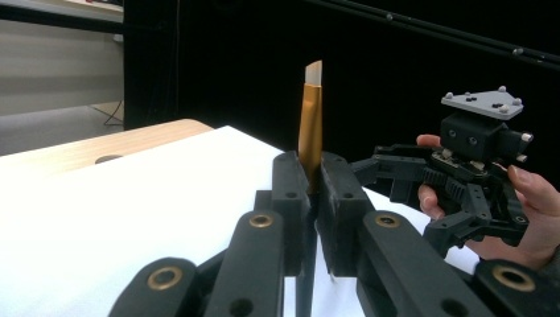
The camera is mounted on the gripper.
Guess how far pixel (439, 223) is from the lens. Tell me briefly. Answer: That's 0.19 m.
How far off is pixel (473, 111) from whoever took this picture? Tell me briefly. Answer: That's 0.23 m.
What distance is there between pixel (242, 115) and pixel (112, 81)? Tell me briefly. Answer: Roughly 0.87 m.
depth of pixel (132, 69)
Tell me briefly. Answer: 1.27 m from the camera.
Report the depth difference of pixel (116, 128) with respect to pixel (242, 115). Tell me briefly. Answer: Pixel (116, 128) sits 0.45 m further back.
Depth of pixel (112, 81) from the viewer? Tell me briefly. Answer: It's roughly 1.68 m from the lens.
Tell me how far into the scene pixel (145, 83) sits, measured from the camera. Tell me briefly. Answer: The camera is 1.35 m from pixel (145, 83).
